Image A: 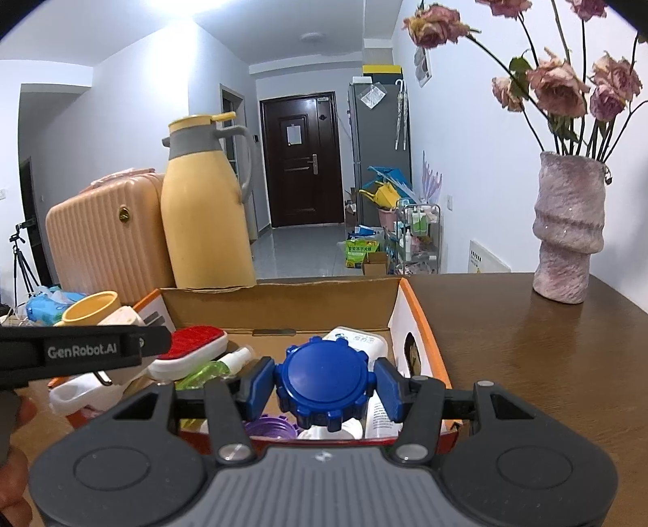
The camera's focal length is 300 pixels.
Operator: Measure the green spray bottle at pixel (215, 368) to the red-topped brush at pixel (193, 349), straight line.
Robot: My estimate is 0.03 m.
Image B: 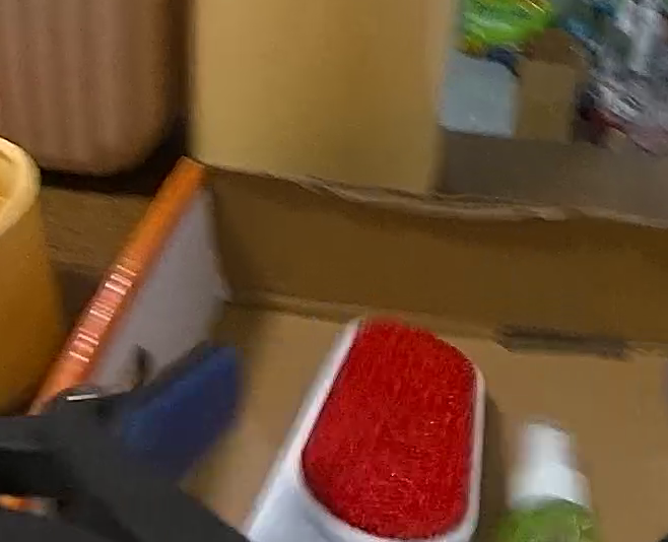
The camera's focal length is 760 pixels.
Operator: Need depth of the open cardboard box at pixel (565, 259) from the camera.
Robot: Depth: 0.30 m.
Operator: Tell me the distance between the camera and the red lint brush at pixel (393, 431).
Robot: Roughly 0.22 m from the viewpoint.
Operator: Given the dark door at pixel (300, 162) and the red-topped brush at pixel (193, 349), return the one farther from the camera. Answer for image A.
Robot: Farther: the dark door
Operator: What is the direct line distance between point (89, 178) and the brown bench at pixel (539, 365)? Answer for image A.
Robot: Just about 3.82 m.
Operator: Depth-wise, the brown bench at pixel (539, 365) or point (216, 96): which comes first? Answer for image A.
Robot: Should be the brown bench at pixel (539, 365).
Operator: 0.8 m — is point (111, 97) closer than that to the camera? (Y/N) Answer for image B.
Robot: Y
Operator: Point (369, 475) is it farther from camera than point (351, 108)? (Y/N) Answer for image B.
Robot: N
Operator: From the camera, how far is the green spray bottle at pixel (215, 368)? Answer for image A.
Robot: Somewhere near 0.27 m.
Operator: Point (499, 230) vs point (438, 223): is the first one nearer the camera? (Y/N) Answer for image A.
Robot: Y
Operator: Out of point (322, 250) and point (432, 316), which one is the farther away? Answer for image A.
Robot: Point (322, 250) is more distant.
